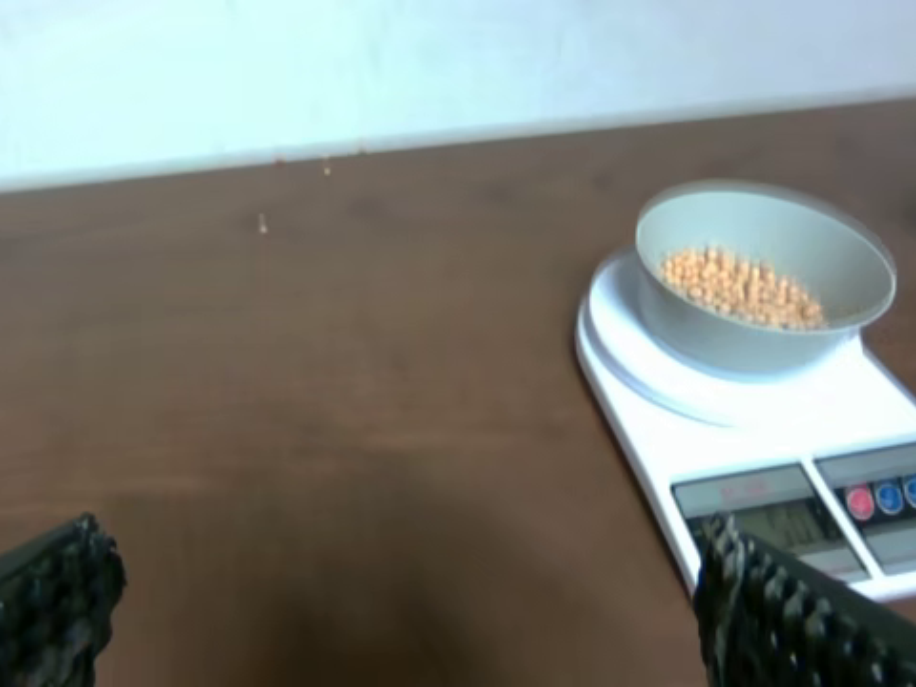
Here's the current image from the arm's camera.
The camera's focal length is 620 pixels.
Q: If the camera pans steadily, which direction, left or right, makes the bowl @ (758, 220) drop out of view soonest?
A: left
Q: Which side of centre, left or right, is the only one the part of the scale @ (810, 451) is absent from?
A: left
